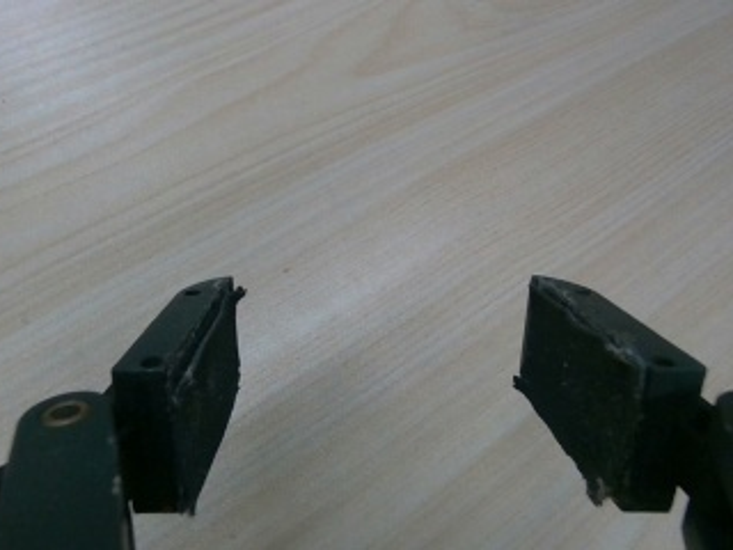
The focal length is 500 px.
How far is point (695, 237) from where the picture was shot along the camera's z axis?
17.9 centimetres

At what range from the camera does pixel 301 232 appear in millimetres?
157

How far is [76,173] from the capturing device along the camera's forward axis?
15.4 cm

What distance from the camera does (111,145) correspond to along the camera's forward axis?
160mm

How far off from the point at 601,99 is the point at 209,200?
0.158 metres

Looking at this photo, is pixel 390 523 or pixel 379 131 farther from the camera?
pixel 379 131

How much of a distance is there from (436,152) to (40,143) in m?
0.134

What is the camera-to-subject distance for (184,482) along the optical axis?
2.67 inches

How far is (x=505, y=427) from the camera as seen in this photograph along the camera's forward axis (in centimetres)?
14.1

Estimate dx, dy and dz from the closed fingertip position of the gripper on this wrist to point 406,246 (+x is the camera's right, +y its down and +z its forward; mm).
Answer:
(8, -16, 47)

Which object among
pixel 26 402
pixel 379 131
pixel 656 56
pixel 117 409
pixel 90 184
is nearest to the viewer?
pixel 117 409

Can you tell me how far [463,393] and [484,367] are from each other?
0.40 inches

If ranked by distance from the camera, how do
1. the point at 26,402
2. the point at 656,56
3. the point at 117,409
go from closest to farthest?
the point at 117,409
the point at 26,402
the point at 656,56

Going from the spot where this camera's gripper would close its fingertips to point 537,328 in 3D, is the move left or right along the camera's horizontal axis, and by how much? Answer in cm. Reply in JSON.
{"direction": "right", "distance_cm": 2.7}

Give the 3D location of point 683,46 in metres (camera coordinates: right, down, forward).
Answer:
(0.138, -0.100, 0.223)

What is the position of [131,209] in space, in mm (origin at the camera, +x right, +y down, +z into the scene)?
(-74, -21, 151)

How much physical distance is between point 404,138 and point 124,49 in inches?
4.31

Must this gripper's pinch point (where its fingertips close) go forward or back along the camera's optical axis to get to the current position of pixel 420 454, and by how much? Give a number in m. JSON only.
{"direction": "forward", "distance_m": 0.021}

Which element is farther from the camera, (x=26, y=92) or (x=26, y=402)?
(x=26, y=92)

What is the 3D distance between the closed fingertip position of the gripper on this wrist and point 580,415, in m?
0.046

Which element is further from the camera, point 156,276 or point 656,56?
point 656,56

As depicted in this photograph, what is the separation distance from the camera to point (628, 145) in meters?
0.194

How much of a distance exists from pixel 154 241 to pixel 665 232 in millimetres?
172

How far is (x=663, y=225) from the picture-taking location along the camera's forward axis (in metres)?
0.179

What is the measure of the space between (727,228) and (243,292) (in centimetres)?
17.1

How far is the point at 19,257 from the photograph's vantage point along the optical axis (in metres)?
0.139

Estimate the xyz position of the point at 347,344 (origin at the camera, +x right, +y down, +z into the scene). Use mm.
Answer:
(-6, 20, 144)
